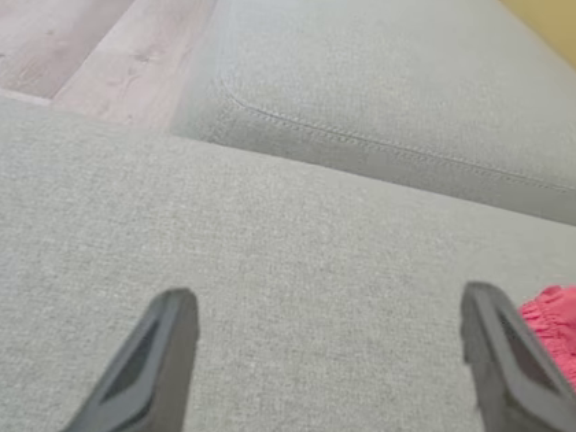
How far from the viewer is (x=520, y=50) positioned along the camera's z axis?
0.96m

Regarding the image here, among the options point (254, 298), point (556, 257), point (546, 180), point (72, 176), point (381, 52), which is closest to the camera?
point (254, 298)

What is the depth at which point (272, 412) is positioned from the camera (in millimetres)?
243

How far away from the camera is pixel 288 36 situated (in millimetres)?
730

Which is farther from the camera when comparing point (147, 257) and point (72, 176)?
point (72, 176)

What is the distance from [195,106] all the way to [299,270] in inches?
14.80

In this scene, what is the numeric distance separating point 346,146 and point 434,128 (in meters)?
0.09

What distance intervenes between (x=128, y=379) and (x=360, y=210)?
324 mm

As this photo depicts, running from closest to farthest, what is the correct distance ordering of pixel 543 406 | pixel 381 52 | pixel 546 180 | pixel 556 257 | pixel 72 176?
pixel 543 406
pixel 72 176
pixel 556 257
pixel 546 180
pixel 381 52

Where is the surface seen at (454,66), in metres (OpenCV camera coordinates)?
(0.189, -0.168, 0.755)

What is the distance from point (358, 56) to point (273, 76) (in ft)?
0.37

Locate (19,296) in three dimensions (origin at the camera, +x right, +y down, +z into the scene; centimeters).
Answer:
(-10.5, 3.2, 26.9)

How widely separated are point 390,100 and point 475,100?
0.10 m

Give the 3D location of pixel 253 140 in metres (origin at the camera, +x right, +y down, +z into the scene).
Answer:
(-0.030, -0.067, 0.609)

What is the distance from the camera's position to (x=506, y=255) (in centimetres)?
38.9

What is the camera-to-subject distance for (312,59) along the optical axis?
26.79 inches

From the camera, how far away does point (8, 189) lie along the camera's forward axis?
0.34 metres

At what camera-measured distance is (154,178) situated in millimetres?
378

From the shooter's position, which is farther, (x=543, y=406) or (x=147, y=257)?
(x=147, y=257)

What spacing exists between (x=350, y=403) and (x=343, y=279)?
0.270 feet

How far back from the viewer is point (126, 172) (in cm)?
38.1

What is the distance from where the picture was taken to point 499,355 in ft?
0.28

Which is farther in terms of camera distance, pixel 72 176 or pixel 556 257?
pixel 556 257
